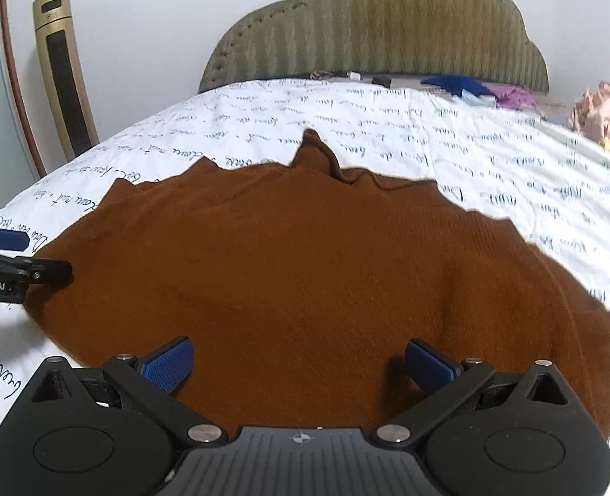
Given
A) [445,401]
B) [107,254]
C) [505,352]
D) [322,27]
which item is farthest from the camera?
[322,27]

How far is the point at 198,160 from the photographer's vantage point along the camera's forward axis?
342mm

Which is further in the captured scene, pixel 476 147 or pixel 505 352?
pixel 476 147

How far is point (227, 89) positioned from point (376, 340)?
0.675 m

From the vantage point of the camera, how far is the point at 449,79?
3.150 ft

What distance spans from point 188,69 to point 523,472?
4.250 feet

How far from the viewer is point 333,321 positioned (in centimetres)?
17.4

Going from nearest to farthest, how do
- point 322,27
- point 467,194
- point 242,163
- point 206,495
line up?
point 206,495
point 467,194
point 242,163
point 322,27

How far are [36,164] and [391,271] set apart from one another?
140.6 centimetres

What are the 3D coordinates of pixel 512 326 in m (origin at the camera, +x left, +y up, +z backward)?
(-0.125, -0.045, -0.161)

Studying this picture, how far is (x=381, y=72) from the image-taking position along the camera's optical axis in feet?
3.984

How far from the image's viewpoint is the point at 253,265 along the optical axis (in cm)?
21.2

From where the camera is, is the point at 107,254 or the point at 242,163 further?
the point at 242,163

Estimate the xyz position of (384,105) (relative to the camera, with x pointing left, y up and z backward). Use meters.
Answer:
(-0.145, 0.261, -0.537)

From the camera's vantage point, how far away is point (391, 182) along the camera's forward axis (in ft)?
1.034

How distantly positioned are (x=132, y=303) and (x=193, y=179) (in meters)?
0.170

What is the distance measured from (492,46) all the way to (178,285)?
6.190 ft

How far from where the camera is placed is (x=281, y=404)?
0.468 ft

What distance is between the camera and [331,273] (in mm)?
203

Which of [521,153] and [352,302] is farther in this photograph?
[521,153]

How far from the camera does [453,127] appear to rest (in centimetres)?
46.2

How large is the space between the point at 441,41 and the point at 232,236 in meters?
1.527

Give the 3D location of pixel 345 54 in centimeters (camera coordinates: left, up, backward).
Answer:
(-16.6, 78.1, -112.9)
